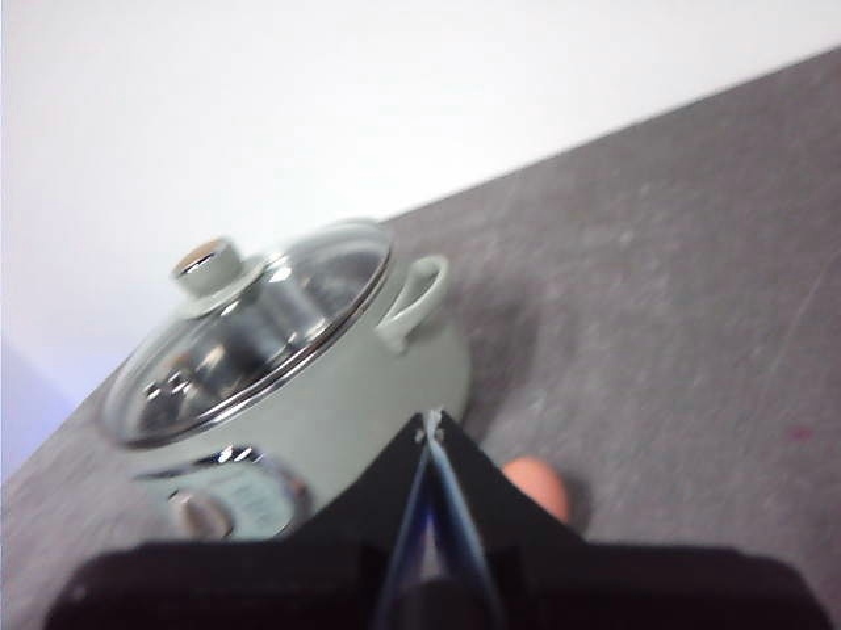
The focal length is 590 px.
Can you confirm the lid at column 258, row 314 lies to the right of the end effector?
nope
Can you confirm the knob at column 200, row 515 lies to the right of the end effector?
nope
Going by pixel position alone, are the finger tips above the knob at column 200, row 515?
yep
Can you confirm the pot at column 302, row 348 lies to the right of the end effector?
nope
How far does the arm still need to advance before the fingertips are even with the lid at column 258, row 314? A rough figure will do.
28 centimetres
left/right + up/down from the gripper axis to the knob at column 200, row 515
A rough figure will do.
13 centimetres to the left, 16 centimetres down
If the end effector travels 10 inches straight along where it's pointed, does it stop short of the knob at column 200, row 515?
nope
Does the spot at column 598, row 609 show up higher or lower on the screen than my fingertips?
lower
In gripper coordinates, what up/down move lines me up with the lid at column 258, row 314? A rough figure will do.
8 centimetres down
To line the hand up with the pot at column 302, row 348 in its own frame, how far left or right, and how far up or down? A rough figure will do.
7 centimetres to the left, 6 centimetres down
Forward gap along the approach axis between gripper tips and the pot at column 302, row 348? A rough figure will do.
18 centimetres
